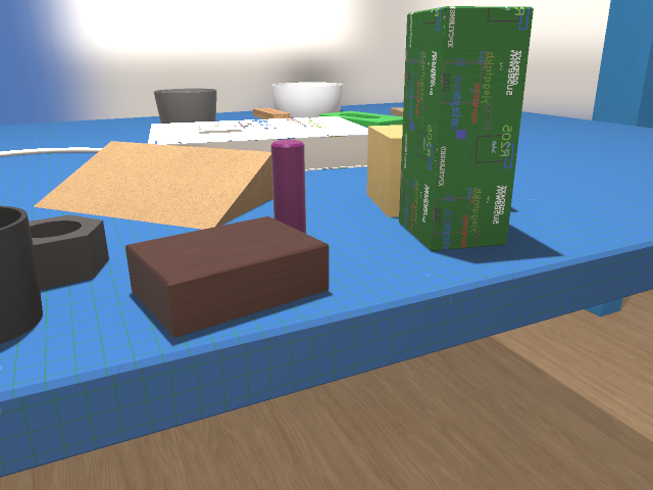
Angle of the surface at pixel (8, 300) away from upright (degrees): 3
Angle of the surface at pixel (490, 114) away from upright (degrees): 0
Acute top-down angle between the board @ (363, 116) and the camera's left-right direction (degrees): 50
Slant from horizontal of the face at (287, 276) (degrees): 90
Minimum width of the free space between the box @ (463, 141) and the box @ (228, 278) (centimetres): 6.8
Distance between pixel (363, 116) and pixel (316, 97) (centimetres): 7.9
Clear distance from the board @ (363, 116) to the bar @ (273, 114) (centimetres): 4.2
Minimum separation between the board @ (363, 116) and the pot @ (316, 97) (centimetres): 1.9
